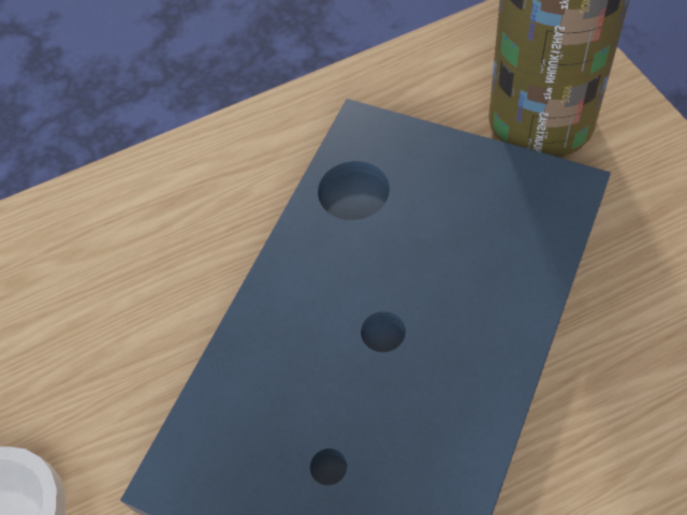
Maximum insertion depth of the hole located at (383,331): 1.0 centimeters
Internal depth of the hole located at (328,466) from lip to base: 0.8 centimeters
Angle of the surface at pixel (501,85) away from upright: 0 degrees
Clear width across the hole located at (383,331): 1.9 centimeters
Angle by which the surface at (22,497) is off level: 0 degrees
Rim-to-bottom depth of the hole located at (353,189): 0.9 centimeters
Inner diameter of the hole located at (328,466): 1.5 centimeters
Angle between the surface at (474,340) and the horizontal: 0 degrees
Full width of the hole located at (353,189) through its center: 3.4 centimeters
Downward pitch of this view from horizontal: 59 degrees
